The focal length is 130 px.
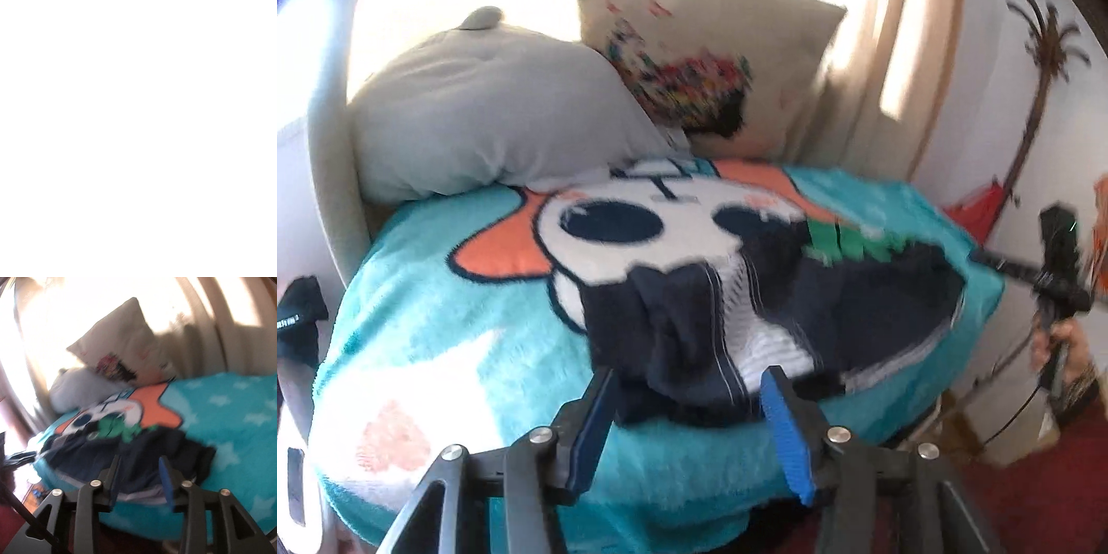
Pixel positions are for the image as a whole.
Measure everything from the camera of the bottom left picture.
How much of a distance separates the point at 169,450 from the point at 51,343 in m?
0.686

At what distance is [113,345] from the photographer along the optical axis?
14.52 inches

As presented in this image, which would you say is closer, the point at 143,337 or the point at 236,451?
the point at 236,451

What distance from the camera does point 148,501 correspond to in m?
0.152

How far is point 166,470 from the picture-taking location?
0.288 feet

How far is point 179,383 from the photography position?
41.3cm

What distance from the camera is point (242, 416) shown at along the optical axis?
7.91 inches

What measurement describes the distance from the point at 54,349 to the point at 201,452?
719mm

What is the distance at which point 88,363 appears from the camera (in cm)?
46.5

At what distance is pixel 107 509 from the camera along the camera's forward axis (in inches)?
2.35

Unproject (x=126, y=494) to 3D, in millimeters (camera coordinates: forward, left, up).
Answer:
(158, 18, -110)

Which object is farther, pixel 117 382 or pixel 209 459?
pixel 117 382

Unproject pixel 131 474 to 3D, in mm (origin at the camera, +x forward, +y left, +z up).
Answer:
(168, 10, -81)

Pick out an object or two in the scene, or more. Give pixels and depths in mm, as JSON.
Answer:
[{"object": "blanket", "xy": [248, 426], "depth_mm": 170}, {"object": "pants", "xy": [142, 454], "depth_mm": 185}]

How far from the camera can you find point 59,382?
551 millimetres

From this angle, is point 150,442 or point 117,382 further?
point 117,382

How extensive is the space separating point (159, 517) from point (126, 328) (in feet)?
1.431

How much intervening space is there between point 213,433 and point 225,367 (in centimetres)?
32.2
